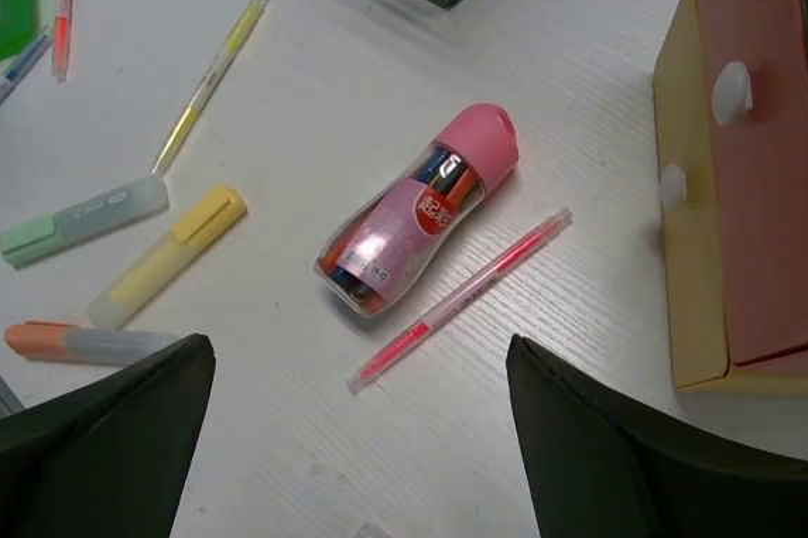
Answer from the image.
- If the green highlighter at (51,233) should be pushed toward the yellow highlighter at (221,208), do the fingers go on its right or left side in the camera image?
= left
- If the gripper is at the image centre, which way, right or left, must it move in the image to get away from the yellow highlighter at (221,208)?
= right
- If I widen the canvas only on the side where the rounded pink cap at (478,134) lies relative to the gripper, do I extend the right or left edge?
= right
